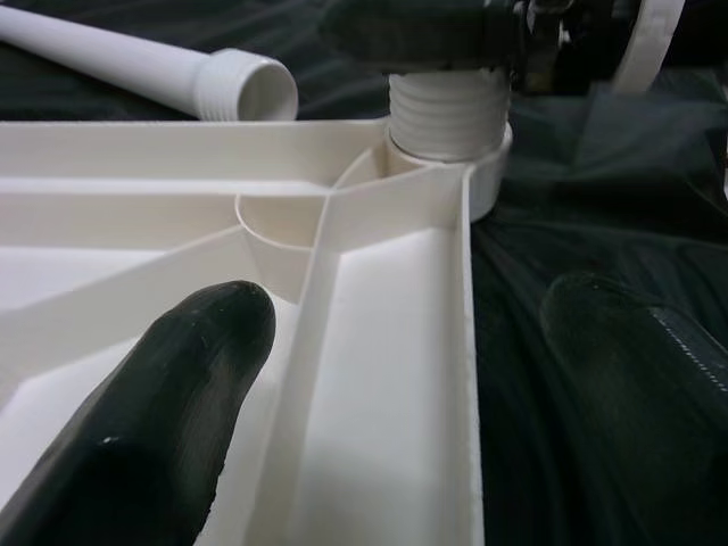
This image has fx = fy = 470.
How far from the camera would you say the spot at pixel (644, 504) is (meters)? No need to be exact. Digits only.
0.07
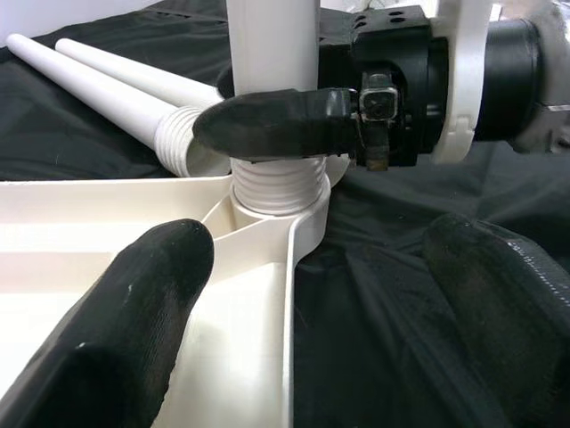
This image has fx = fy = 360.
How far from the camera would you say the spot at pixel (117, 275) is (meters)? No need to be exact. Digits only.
0.07
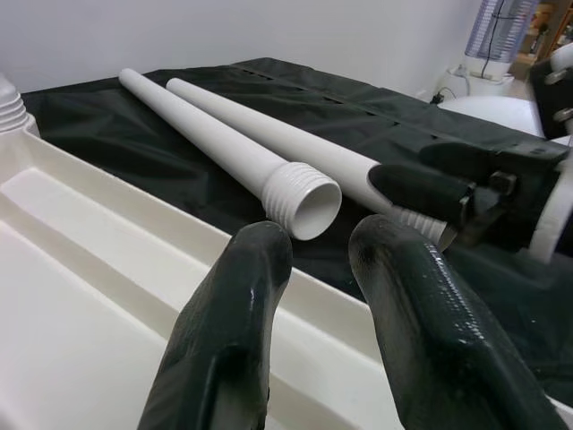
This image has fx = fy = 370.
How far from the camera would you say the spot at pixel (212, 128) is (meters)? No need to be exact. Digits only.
0.33
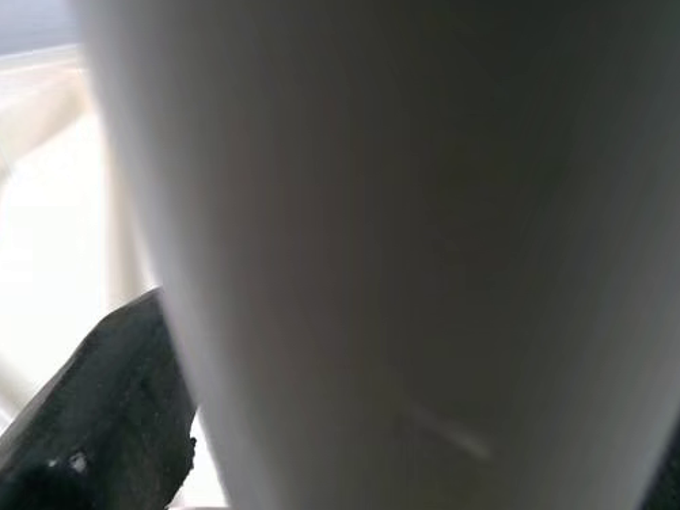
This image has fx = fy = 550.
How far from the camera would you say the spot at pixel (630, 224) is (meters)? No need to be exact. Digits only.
0.05
